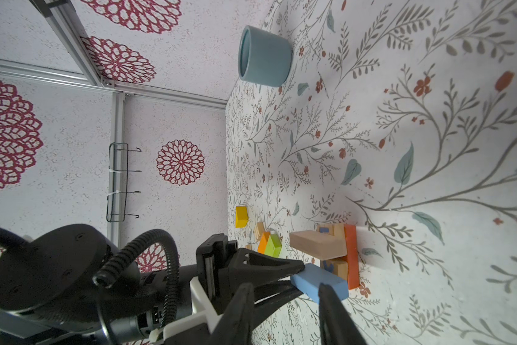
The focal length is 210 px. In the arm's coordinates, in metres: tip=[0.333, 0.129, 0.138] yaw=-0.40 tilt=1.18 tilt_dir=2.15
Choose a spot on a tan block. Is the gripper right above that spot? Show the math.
Tan block: pixel (323, 246)
Going straight down, the gripper lands at: (437, 257)
Offset right in the image ≈ -0.062 m
Offset up in the image ≈ 0.002 m
Image right, in the arm's axes = (cos(yaw), sin(yaw)) = (cos(-0.40), sin(-0.40)) = (0.921, -0.389)
Image up, in the arm's axes = (-sin(yaw), cos(yaw)) = (0.389, 0.921)
Move = offset right × image right + offset up × image up = -0.062 × (0.921, -0.389) + 0.002 × (0.389, 0.921) = (-0.056, 0.026) m
New position = tip + move = (0.333, 0.129) + (-0.056, 0.026) = (0.277, 0.155) m
Distance to move = √((-0.056)² + 0.026²) = 0.062 m
Lined up (within 0.02 m)? 0.062 ≥ 0.02, so no
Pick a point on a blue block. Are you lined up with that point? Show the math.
Blue block: pixel (307, 280)
Going straight down, the gripper lands at: (437, 257)
Offset right in the image ≈ -0.087 m
Offset up in the image ≈ -0.033 m
Image right, in the arm's axes = (cos(yaw), sin(yaw)) = (cos(-0.40), sin(-0.40)) = (0.921, -0.389)
Image up, in the arm's axes = (-sin(yaw), cos(yaw)) = (0.389, 0.921)
Move = offset right × image right + offset up × image up = -0.087 × (0.921, -0.389) + (-0.033) × (0.389, 0.921) = (-0.093, 0.003) m
New position = tip + move = (0.333, 0.129) + (-0.093, 0.003) = (0.240, 0.132) m
Distance to move = √((-0.093)² + 0.003²) = 0.093 m
Lined up (within 0.02 m)? 0.093 ≥ 0.02, so no
